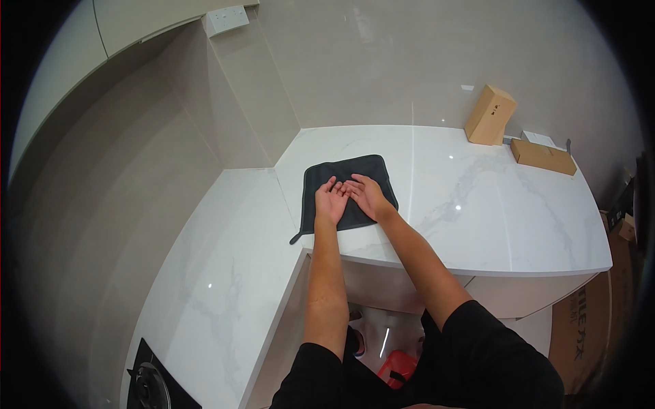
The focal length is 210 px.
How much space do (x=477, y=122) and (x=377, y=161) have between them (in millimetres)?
405

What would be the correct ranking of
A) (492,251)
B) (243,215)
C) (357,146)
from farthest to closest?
1. (357,146)
2. (243,215)
3. (492,251)

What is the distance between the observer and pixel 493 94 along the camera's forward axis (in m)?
0.45

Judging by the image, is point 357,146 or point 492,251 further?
point 357,146

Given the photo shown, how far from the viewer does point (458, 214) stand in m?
0.47

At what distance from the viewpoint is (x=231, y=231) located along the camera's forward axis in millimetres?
642

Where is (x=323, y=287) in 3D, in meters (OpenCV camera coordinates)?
(-0.009, 0.144, 0.349)

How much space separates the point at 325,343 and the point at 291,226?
37.4 centimetres

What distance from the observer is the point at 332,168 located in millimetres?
705

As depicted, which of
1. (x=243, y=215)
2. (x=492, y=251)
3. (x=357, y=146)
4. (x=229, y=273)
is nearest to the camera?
(x=492, y=251)

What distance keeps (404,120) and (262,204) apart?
64.6cm

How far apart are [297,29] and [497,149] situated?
38.40 inches

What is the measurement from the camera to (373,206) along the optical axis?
0.51 meters

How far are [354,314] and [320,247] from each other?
802mm

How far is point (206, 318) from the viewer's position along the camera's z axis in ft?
1.48

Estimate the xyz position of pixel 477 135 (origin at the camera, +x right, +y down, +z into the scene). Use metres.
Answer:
(0.538, -0.251, 0.589)

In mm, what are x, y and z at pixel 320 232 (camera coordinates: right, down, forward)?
(-19, 64, 489)

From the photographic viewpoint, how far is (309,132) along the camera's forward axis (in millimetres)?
912

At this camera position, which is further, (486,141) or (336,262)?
(486,141)

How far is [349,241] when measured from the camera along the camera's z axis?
1.697 feet

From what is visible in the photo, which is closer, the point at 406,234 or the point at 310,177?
the point at 406,234

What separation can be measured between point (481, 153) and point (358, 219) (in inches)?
19.88

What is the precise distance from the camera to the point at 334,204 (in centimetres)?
55.4
